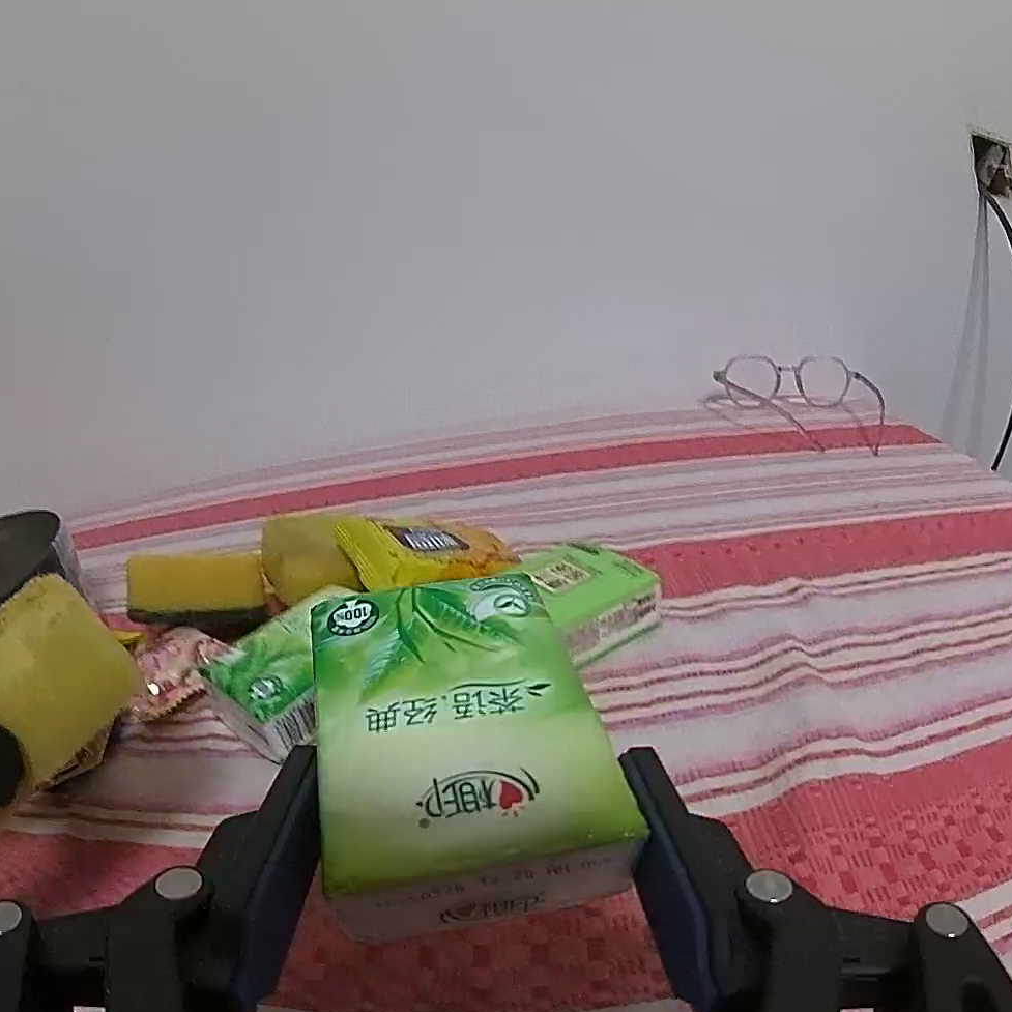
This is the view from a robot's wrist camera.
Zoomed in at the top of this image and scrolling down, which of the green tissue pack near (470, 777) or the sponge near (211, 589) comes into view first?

the sponge

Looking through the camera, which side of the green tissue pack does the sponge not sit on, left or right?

right

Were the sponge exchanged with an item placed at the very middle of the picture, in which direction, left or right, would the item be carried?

left

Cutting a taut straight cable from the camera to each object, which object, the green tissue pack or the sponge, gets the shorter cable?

the green tissue pack

